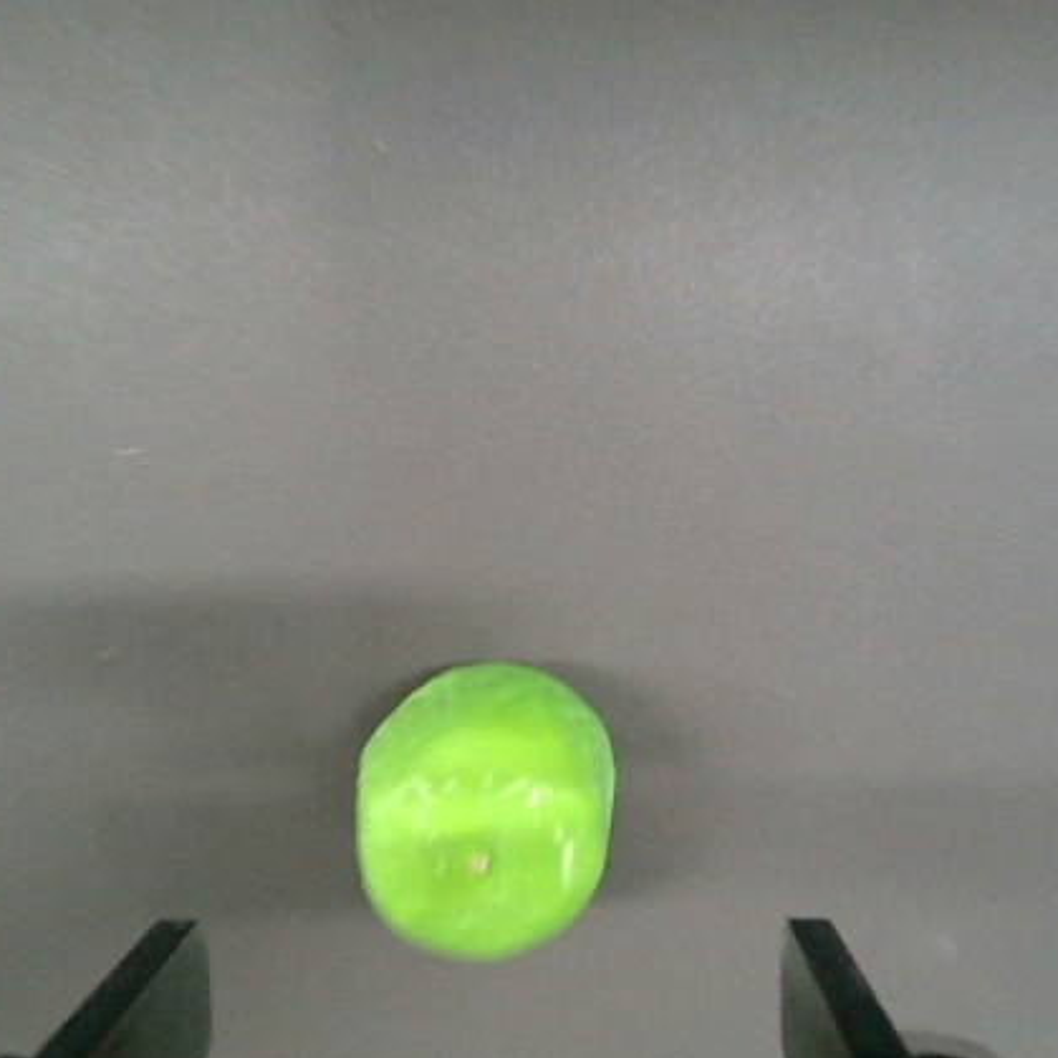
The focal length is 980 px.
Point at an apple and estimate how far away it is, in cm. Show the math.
Position in the image: (483, 811)
Edges: (470, 961), (497, 661)
Size in the image = √((497 - 470)² + (961 - 661)²) = 301 px
True size ≈ 7.8 cm
Depth = focal length × true size / size in the image = 980 × 7.8 / 301 = 25.4 cm
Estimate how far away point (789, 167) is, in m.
0.274
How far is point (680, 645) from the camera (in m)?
0.303
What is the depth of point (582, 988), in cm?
32.8
